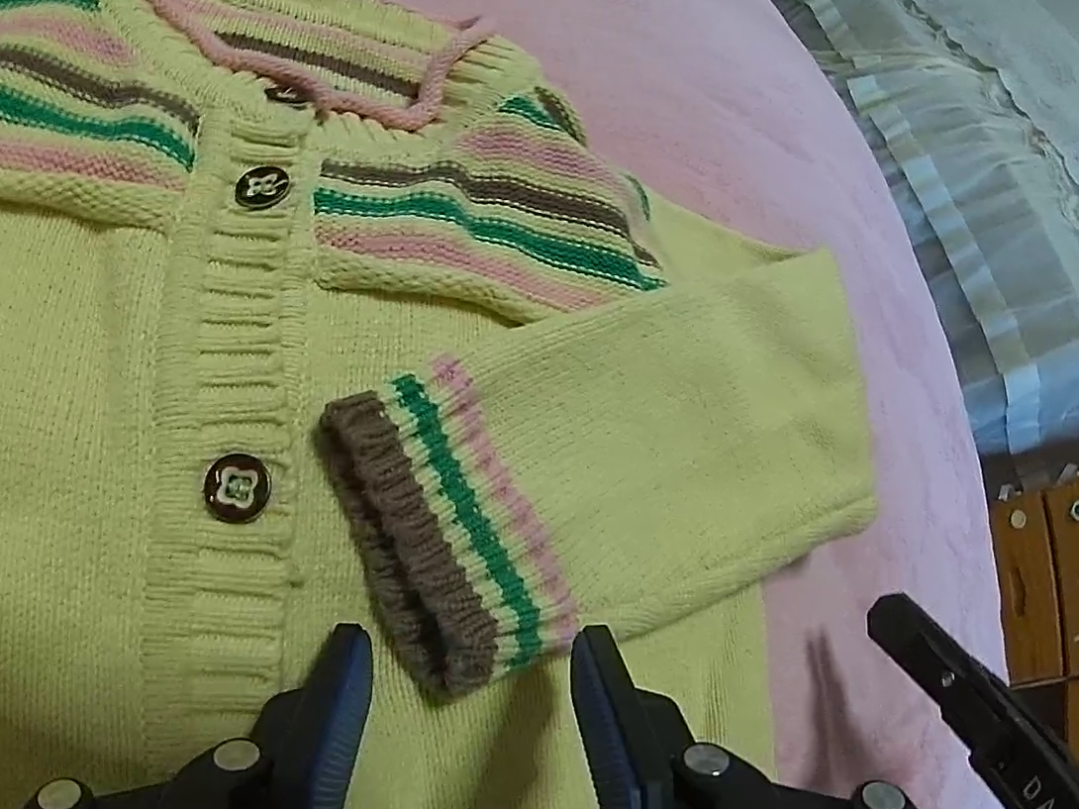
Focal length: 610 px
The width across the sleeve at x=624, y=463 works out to 8.0cm.
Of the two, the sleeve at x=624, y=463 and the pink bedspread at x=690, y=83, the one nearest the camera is the sleeve.
